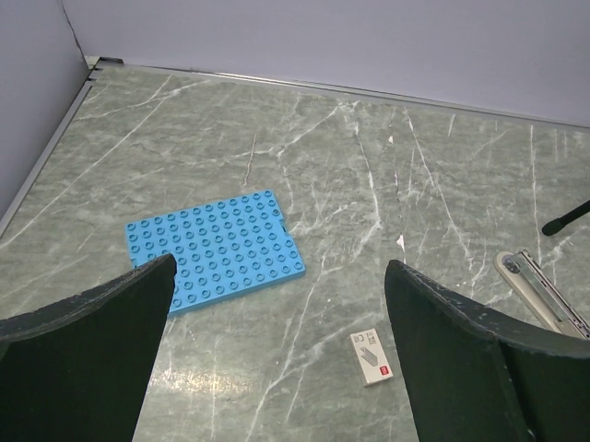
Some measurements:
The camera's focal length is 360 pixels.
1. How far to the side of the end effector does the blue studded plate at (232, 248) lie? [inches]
3 inches to the left
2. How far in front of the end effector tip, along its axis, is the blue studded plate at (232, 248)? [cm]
17 centimeters
